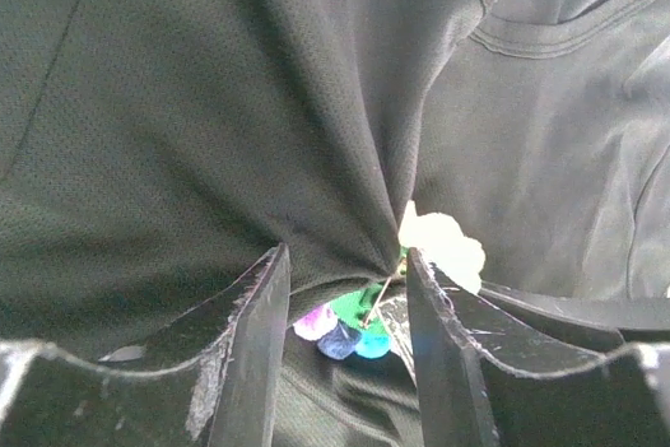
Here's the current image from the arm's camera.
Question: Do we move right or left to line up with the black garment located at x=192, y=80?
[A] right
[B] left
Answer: [B] left

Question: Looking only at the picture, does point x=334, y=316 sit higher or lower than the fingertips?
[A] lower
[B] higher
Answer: [A] lower

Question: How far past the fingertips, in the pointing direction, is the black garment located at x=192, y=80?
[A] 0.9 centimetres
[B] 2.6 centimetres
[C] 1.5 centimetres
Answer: [B] 2.6 centimetres

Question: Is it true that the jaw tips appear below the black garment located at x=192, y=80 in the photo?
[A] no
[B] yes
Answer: [B] yes

